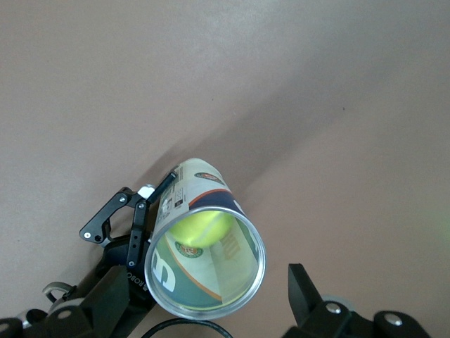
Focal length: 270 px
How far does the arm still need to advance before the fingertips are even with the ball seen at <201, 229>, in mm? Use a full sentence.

For the fingertips to be even with the ball seen at <201, 229>, the arm must advance 68 millimeters.

